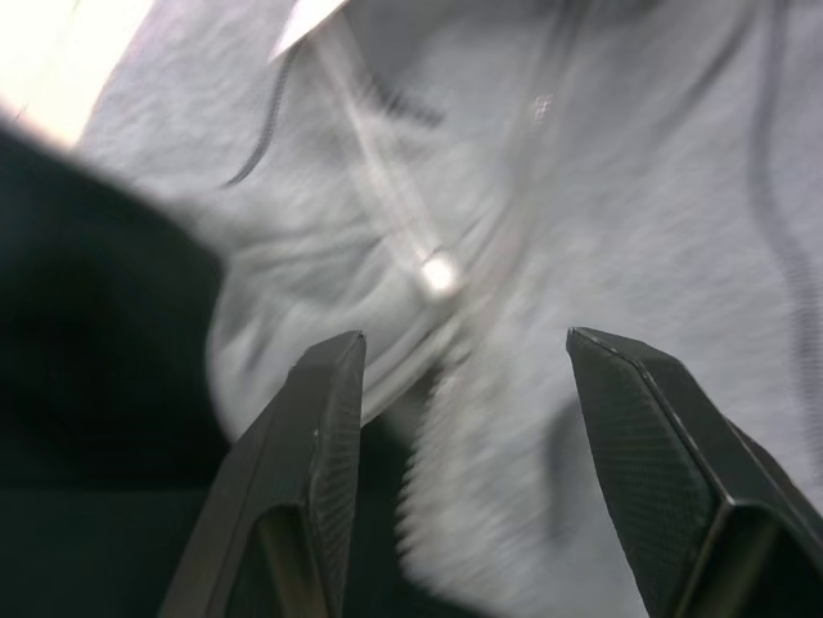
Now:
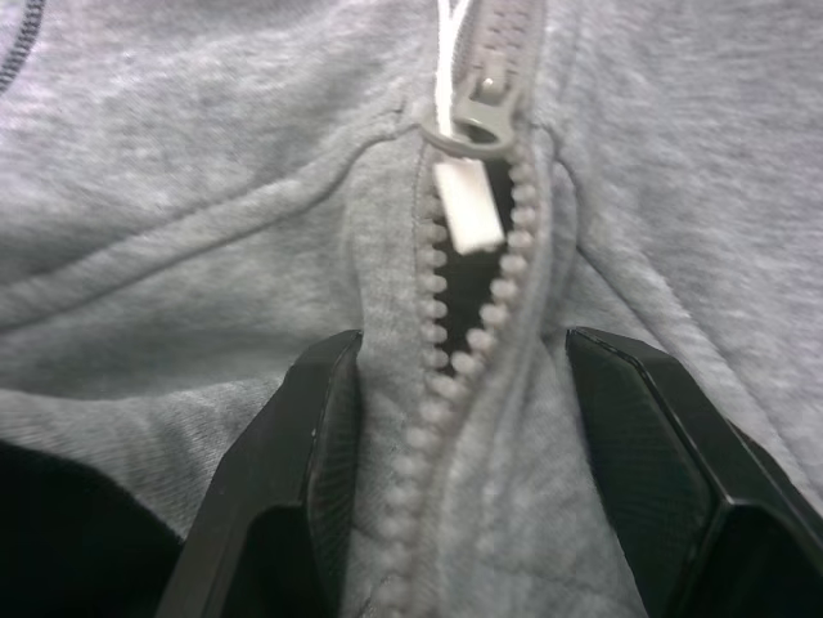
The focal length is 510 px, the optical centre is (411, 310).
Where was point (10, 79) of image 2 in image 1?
[230, 153]
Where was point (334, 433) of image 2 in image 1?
on the gripper
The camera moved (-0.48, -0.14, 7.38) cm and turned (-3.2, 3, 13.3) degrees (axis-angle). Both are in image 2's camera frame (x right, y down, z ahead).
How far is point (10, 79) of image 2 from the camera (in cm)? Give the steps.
In image 1: (230, 153)
Lens distortion: small
With the camera's turn undone = (230, 153) rotated by (3.2, -3, -13.3) degrees = (160, 169)
Disparity in x = 160 − 10 = 150 px
Pixels from centre = 160 − 411 = -251 px
Depth = (focal length × move right − pixels from centre × move ahead) ÷ disparity = (510 × (-0.48) − (-251) × 7.38) ÷ 150 = (-244.8 − (-1852.38)) ÷ 150 = 1607.58 ÷ 150 = 10.7 cm
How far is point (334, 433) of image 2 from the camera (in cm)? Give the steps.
In image 1: it moves with the camera, so can't triangulate
Estimated depth ≈ 7.0 cm
